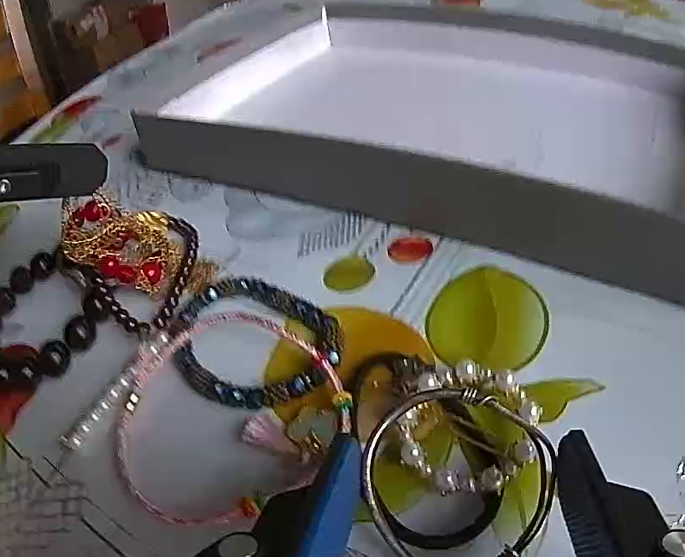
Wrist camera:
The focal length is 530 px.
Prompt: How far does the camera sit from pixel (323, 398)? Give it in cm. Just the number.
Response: 15.6

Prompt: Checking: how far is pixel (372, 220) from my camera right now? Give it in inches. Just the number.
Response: 8.6

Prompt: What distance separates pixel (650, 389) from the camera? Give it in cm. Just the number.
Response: 13.7

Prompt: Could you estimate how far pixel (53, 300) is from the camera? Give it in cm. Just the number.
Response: 22.3

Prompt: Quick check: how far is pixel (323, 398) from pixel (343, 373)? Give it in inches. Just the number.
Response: 0.5

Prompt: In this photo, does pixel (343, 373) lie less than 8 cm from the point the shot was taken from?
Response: no

